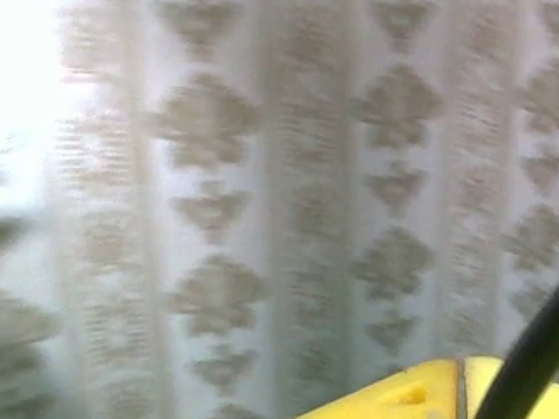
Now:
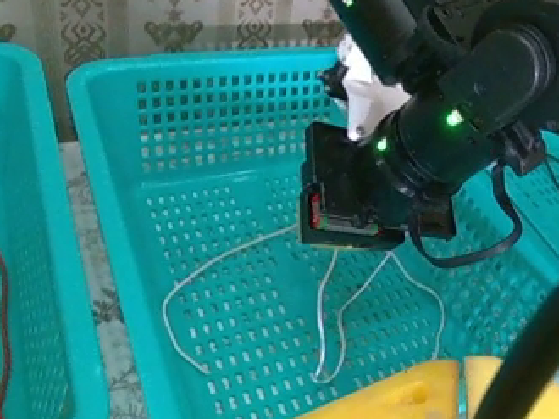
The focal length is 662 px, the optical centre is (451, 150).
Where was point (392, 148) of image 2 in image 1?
out of view
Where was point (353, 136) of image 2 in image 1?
out of view
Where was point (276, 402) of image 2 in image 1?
out of view
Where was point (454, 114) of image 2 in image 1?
out of view
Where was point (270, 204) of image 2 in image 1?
out of view
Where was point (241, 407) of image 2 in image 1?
out of view
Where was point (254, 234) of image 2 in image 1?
out of view
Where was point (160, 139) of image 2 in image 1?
out of view
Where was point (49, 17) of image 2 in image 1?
out of view
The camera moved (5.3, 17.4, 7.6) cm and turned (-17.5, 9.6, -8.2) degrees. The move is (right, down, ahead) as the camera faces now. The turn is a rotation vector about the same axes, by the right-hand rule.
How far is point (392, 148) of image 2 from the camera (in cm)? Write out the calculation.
Same point in image 1: out of view, so can't triangulate
Depth ≈ 36.3 cm
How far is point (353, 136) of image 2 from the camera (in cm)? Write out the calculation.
Same point in image 1: out of view, so can't triangulate
Depth ≈ 41.2 cm
